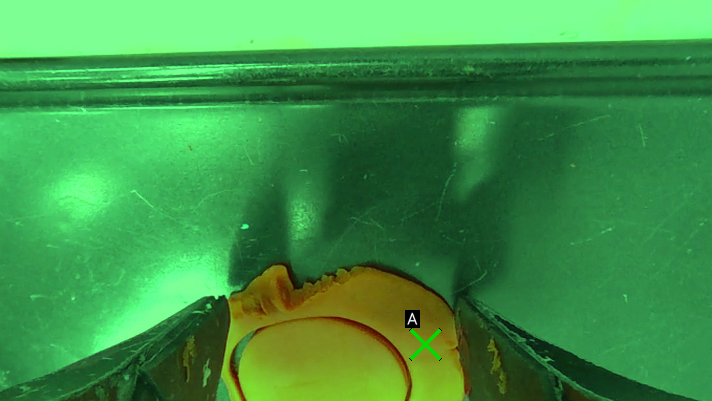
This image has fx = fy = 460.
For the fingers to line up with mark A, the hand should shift 2.9 centimetres to the right.
